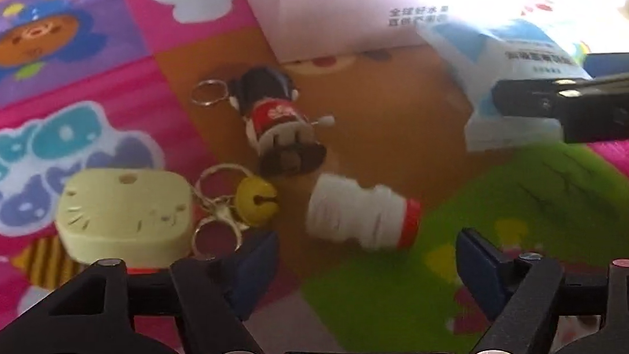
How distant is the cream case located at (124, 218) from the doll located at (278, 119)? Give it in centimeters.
8.2 cm
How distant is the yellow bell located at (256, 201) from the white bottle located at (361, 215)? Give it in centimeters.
4.4 cm
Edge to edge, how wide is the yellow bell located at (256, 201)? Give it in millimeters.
20 mm
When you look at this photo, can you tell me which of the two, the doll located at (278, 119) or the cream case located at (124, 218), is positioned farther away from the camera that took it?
The doll
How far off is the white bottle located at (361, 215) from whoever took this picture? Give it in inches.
6.3 in
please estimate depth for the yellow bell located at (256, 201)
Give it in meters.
0.171 m
